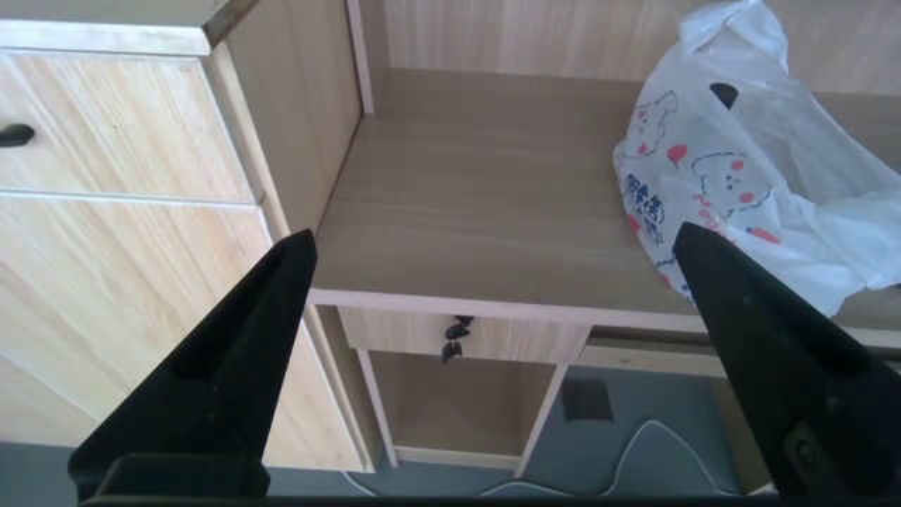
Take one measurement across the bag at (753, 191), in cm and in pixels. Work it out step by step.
True size: about 31.2 cm
Endpoints: (657, 66), (840, 303)
Size in the image = sqrt((840 - 657)^2 + (303 - 66)^2) = 299 px
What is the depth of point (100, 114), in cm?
33.9
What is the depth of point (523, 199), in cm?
55.3
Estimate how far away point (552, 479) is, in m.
1.003
